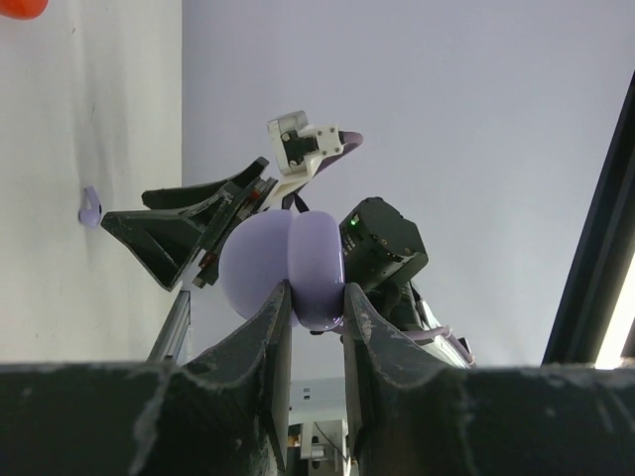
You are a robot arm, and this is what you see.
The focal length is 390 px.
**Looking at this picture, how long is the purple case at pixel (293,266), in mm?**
44 millimetres.

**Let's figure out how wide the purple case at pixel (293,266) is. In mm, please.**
20 millimetres.

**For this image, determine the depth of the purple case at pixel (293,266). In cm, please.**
13.3 centimetres.

